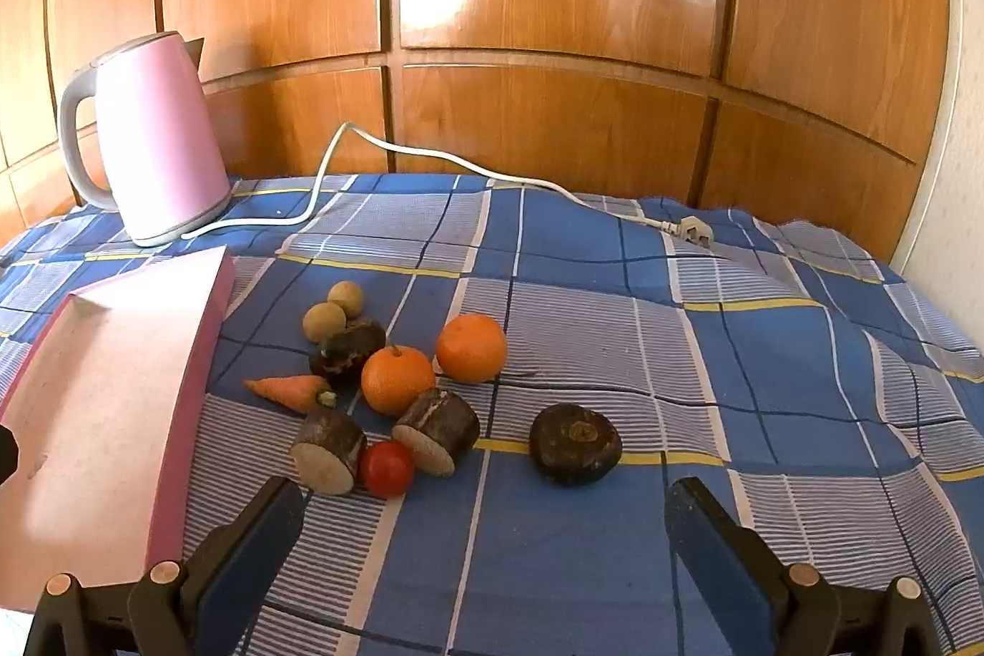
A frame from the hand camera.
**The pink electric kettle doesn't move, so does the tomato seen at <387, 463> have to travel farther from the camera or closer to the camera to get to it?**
Farther

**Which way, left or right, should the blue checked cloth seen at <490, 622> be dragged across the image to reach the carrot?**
Left

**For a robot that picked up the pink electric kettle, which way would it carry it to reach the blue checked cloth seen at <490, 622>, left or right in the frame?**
Right

